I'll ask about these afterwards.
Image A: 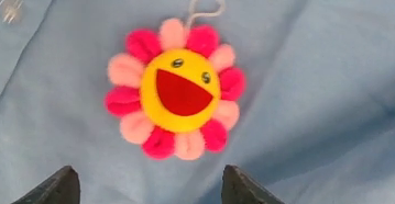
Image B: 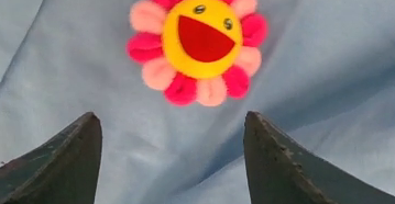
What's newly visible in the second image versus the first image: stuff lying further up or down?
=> down
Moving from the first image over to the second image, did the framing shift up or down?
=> down
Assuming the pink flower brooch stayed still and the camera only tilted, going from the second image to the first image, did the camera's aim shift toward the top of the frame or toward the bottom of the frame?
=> toward the top of the frame
